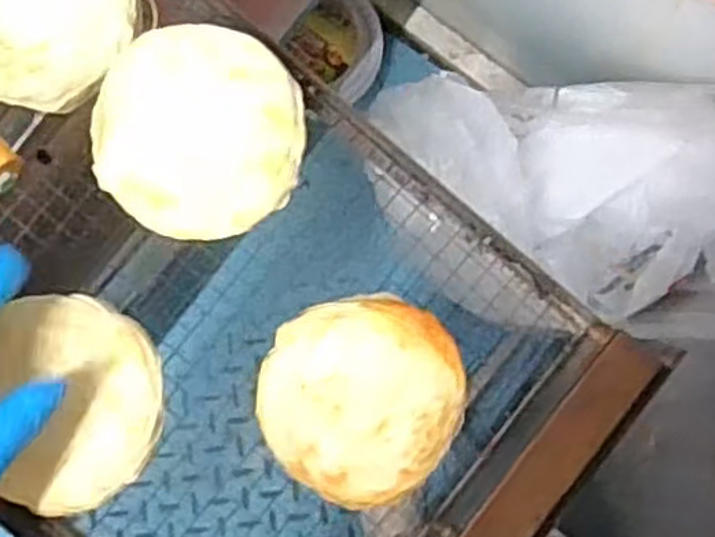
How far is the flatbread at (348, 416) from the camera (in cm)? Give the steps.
Opposite edges: (360, 295), (360, 511)
Real span ≈ 11.4 cm
Apparent span = 511 - 295 = 216 px
Focal length ≈ 880 px
Depth = focal length · real span / apparent span = 880 · 11.4 / 216 = 46.4 cm
